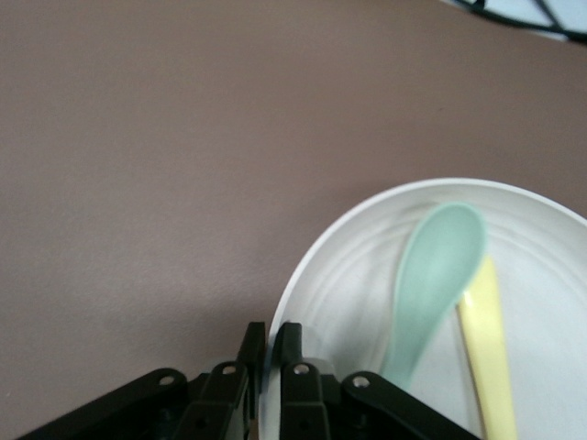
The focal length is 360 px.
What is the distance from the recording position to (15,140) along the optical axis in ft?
0.675

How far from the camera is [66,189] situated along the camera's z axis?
199mm

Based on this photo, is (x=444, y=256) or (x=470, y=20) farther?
(x=470, y=20)

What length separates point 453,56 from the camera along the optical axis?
0.237 meters

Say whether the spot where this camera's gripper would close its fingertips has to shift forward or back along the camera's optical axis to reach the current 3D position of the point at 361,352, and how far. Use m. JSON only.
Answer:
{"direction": "forward", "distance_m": 0.020}

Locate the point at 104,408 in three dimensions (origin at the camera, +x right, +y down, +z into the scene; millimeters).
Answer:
(-55, 52, 100)

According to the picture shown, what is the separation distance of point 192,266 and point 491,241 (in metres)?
0.164

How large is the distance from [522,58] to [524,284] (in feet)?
0.513

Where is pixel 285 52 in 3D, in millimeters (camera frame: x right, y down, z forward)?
(-7, -112, 232)

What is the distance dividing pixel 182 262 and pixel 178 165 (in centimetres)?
5.7

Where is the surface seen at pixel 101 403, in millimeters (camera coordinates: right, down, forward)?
(-57, 52, 102)

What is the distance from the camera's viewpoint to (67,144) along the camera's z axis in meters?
0.206

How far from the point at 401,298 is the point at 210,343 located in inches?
4.05

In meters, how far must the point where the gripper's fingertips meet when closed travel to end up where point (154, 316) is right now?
0.067

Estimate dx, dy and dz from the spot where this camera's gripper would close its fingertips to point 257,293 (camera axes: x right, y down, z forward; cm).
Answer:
(-1.0, -2.5, 2.4)

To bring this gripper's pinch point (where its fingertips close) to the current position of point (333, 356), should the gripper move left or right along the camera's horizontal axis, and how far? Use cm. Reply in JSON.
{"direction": "right", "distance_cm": 2.9}

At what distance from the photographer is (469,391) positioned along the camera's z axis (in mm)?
185

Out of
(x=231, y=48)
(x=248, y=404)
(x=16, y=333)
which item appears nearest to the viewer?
(x=248, y=404)

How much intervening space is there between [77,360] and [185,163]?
11.7 cm

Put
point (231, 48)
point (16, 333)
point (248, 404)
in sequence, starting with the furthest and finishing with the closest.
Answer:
point (231, 48) > point (16, 333) > point (248, 404)

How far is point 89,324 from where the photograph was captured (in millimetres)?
180

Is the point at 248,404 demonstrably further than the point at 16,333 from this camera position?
No

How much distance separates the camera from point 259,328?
0.511ft

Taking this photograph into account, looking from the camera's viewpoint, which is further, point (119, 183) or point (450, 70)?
point (450, 70)

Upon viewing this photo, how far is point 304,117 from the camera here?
0.219 metres

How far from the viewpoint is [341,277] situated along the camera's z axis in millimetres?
187

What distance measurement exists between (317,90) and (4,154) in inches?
7.42
